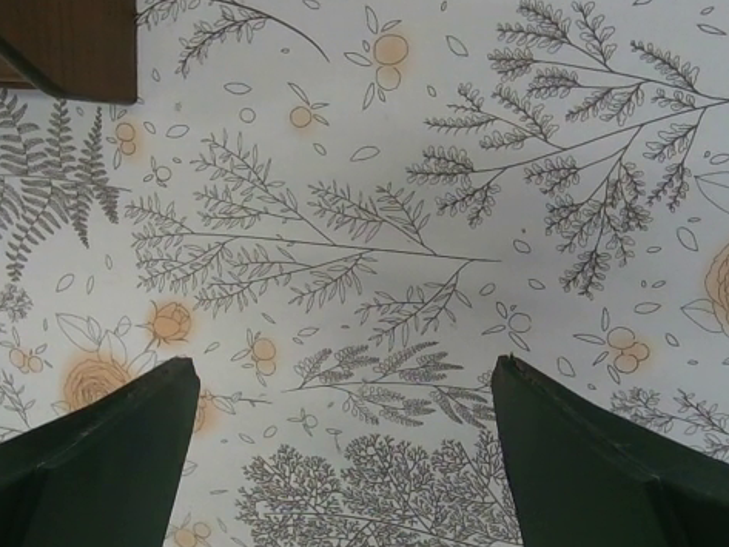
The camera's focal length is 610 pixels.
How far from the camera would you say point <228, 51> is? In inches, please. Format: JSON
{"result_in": 9.5}
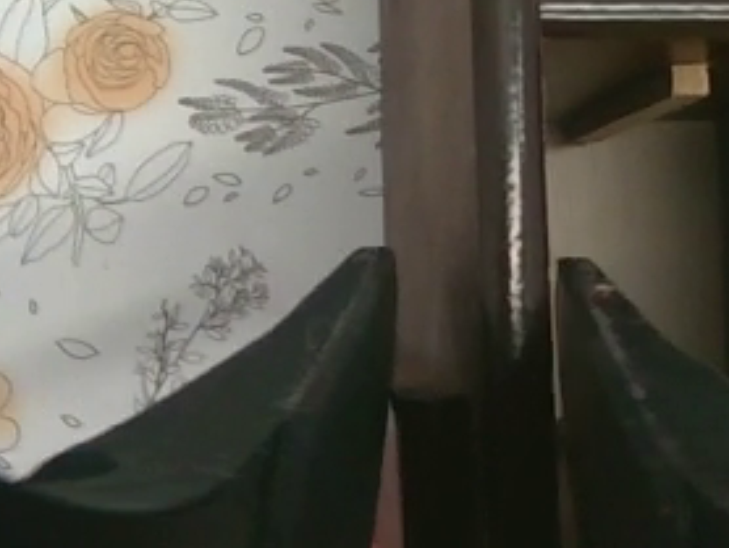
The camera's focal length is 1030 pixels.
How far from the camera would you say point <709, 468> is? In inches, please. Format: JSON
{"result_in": 2.9}
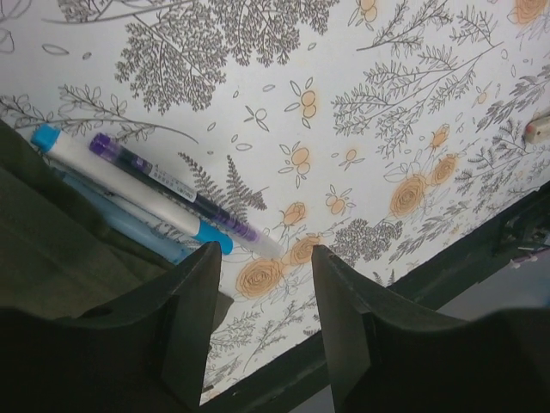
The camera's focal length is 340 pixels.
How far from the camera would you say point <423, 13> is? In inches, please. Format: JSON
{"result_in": 8.1}
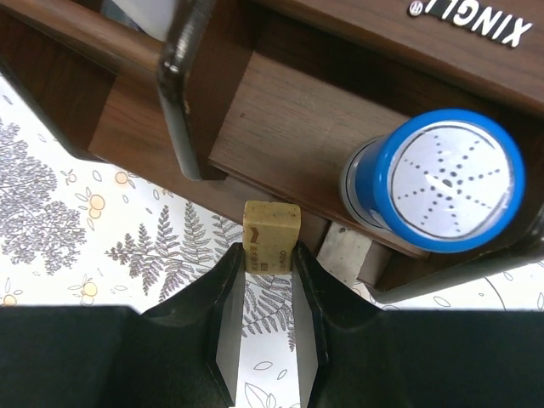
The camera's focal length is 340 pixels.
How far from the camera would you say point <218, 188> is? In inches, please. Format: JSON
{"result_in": 6.8}
